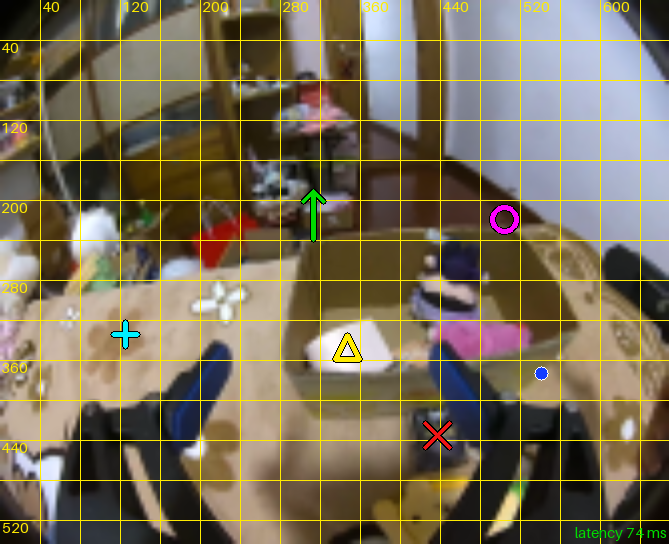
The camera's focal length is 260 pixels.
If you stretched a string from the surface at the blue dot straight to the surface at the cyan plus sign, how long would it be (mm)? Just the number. 557
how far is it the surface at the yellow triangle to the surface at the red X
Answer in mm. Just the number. 116
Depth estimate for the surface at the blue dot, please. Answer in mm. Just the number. 174
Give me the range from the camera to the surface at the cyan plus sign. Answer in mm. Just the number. 313
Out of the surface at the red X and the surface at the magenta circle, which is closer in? surface at the red X
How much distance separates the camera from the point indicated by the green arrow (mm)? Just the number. 1468
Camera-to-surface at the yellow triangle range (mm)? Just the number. 196
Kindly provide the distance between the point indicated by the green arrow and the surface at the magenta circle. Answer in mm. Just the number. 1199
